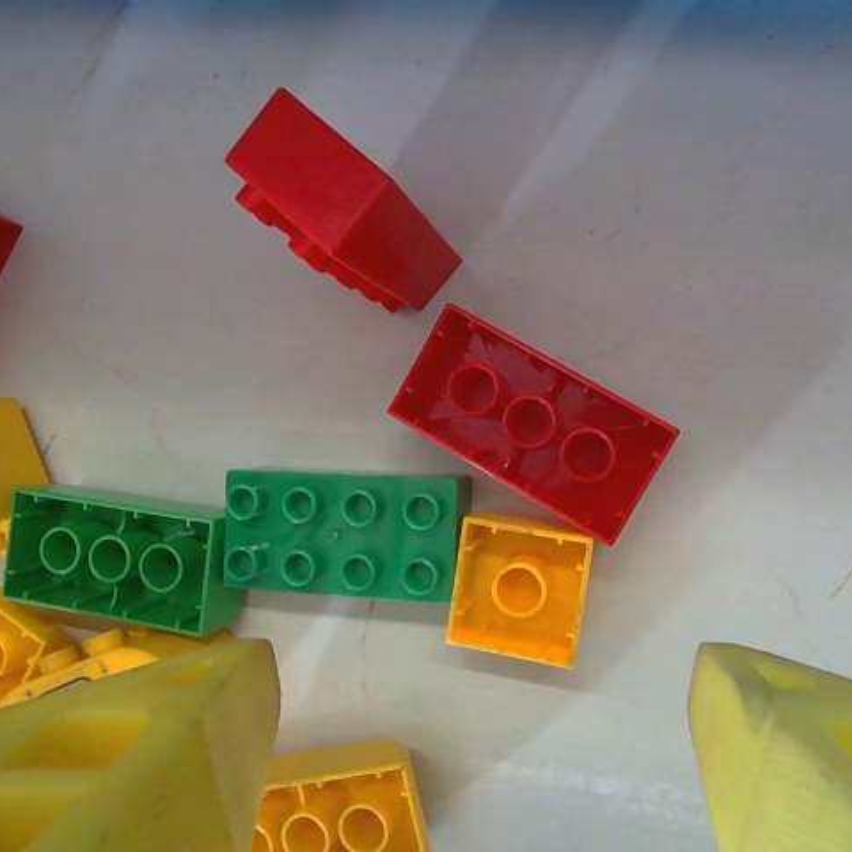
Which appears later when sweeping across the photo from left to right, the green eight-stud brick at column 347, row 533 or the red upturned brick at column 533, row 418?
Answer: the red upturned brick
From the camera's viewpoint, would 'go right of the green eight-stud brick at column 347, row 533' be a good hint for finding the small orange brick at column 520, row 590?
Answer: yes
